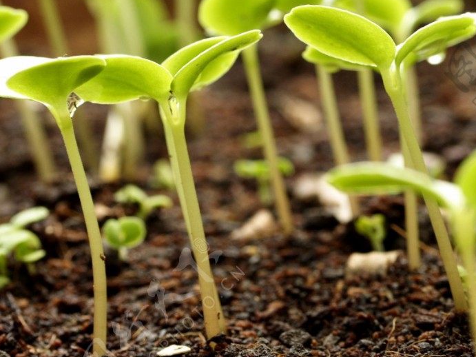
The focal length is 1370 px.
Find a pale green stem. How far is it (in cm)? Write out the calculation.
Location: (91, 232)
Edges: (67, 113), (105, 353)
Apparent size = sqrt((105 - 67)^2 + (353 - 113)^2) = 243 px
Actual size ≈ 5.0 cm
Distance from the camera = focal length * actual size / apparent size = 1370 * 5.0 / 243 = 28.2 cm
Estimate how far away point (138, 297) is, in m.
0.311
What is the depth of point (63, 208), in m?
0.341
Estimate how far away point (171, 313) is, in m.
0.302
